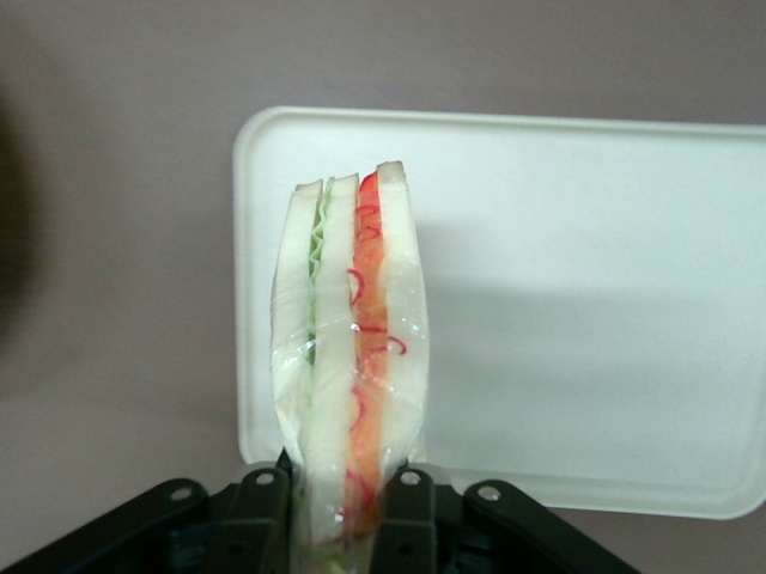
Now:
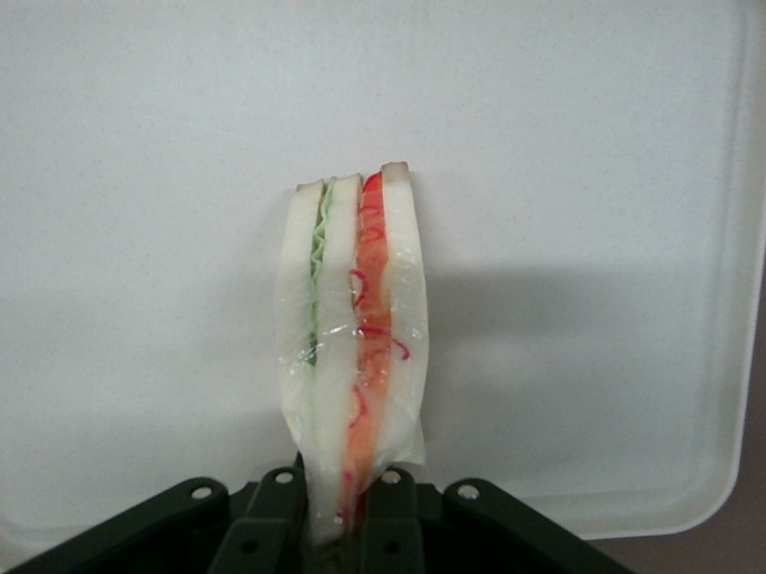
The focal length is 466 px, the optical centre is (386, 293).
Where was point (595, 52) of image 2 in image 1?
[714, 192]
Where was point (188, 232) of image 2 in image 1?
[428, 279]
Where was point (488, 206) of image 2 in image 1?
[627, 283]
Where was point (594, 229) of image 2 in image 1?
[697, 305]
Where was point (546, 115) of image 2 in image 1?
[675, 229]
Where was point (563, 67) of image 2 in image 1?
[691, 200]
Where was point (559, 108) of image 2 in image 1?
[685, 225]
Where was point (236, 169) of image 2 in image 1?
[466, 243]
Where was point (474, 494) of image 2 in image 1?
on the gripper
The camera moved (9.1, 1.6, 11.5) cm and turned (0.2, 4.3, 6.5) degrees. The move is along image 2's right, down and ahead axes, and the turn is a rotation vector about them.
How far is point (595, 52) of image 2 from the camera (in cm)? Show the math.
Same point in image 1: (714, 192)
Lens distortion: small
Without the rotation = (714, 192) rotated by (-0.2, -4.3, -6.5) degrees = (652, 166)
Shift in y = 166 - 52 = 114 px
Pixels from centre = 166 - 293 = -127 px
Depth = (focal length * move down - pixels from centre * move ahead) / shift = (466 * 1.6 - (-127) * 11.5) / 114 = (745.6 - (-1460.5)) / 114 = 2206.1 / 114 = 19.4 cm
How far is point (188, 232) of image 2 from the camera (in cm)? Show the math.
Same point in image 1: (428, 279)
Lens distortion: small
Without the rotation = (428, 279) rotated by (-0.2, -4.3, -6.5) degrees = (391, 278)
Shift in x = 391 - 188 = 203 px
Pixels from centre = 391 - 386 = 5 px
Depth = (focal length * move right - pixels from centre * move ahead) / shift = (466 * 9.1 - 5 * 11.5) / 203 = (4240.6 - 57.5) / 203 = 4183.1 / 203 = 20.6 cm
